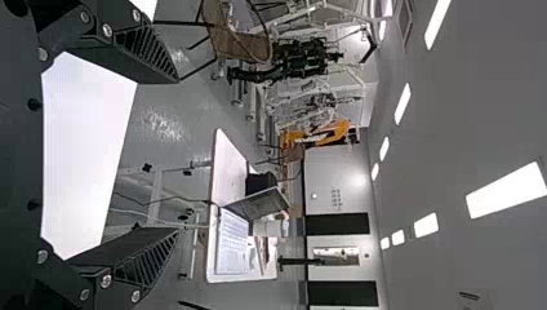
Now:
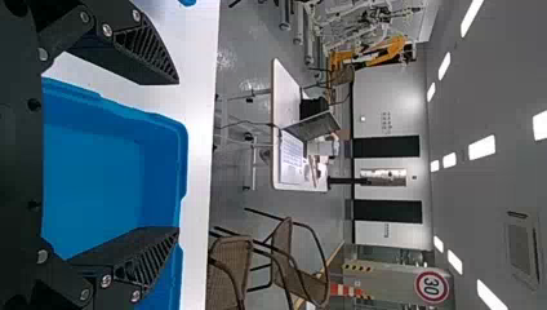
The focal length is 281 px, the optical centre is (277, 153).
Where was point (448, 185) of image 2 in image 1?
[400, 263]
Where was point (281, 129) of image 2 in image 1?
[221, 207]
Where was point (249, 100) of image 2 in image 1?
[187, 172]
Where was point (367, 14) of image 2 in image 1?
[314, 99]
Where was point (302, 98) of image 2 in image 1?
[249, 173]
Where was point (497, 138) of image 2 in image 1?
[438, 216]
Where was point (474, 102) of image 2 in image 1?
[413, 182]
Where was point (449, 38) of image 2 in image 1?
[386, 124]
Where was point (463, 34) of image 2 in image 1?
[397, 122]
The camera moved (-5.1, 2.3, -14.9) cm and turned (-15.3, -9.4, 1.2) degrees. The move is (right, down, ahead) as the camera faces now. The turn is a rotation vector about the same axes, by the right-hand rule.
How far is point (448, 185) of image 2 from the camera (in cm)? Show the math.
In image 1: (400, 263)
Lens distortion: small
Corrected for the turn = (400, 263) rotated by (15.3, 9.4, -1.2) degrees = (451, 186)
Parallax in x = 451 - 448 = 3 px, too small to triangulate
Depth ~ 628.6 cm
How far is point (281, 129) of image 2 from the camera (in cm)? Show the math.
In image 1: (221, 207)
Lens distortion: small
Corrected for the turn = (221, 207) rotated by (15.3, 9.4, -1.2) degrees = (269, 131)
Parallax in x = 269 - 281 = -12 px
Pixels from centre = 269 - 277 = -8 px
Depth = (focal length * move right - pixels from centre * move ahead) / parallax = (281 * (-5.1) - (-8) * (-14.9)) / (-12) = (-1433.1 - 119.2) / (-12) = -1552.3 / (-12) = 129.4 cm
